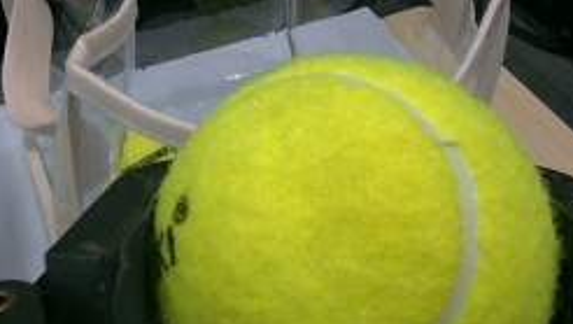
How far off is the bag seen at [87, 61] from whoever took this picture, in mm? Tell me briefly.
About 171 mm.
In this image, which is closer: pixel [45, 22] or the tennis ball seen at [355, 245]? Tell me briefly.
The tennis ball seen at [355, 245], it seems.
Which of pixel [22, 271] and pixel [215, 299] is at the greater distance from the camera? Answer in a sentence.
That would be pixel [22, 271].
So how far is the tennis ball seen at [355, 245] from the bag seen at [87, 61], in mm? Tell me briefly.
Just about 140 mm.
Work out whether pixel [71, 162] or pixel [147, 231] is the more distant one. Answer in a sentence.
My answer is pixel [71, 162].
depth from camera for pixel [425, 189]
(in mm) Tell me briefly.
Maybe 62 mm.
